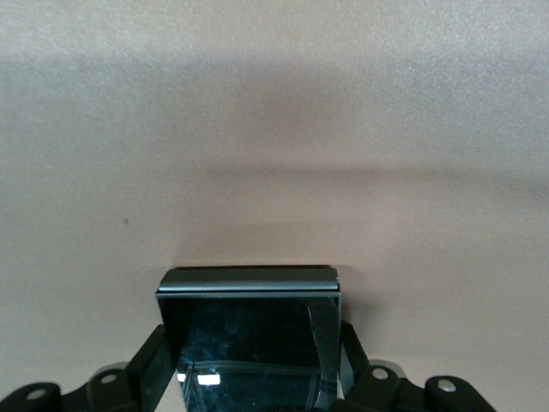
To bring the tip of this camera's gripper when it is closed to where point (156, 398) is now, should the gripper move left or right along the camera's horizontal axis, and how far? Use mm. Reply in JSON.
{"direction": "left", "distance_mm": 38}

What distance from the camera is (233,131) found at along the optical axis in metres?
0.118

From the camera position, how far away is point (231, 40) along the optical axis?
0.349ft

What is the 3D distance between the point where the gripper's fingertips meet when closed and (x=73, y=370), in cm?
9.7

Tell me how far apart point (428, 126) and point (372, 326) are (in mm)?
88

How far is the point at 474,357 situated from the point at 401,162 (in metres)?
0.101

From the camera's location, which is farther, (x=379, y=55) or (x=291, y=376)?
(x=291, y=376)

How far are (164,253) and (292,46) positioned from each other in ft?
0.308

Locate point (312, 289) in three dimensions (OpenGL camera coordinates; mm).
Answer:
(14, -31, -129)

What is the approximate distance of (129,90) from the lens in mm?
114

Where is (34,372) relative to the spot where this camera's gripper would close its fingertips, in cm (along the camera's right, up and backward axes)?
(-11.6, -2.3, -0.8)

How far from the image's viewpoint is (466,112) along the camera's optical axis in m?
0.110

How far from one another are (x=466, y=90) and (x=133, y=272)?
5.73 inches

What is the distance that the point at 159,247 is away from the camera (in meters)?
0.138

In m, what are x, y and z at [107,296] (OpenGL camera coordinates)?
(-0.077, -0.039, -0.150)

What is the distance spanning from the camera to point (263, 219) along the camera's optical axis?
130 mm

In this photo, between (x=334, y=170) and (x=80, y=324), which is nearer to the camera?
(x=334, y=170)

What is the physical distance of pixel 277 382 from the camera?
0.144 meters

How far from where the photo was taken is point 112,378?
0.109 meters

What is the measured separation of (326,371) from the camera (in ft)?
0.464

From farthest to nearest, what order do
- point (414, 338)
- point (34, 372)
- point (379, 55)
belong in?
point (34, 372) > point (414, 338) > point (379, 55)

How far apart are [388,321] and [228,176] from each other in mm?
93

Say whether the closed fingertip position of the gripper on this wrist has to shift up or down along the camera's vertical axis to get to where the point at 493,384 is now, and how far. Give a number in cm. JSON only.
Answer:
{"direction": "down", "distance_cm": 2.0}

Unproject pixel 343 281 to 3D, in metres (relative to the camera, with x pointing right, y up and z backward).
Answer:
(0.028, -0.030, -0.139)

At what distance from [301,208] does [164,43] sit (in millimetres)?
74

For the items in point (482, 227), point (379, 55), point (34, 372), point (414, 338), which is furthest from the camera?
point (34, 372)
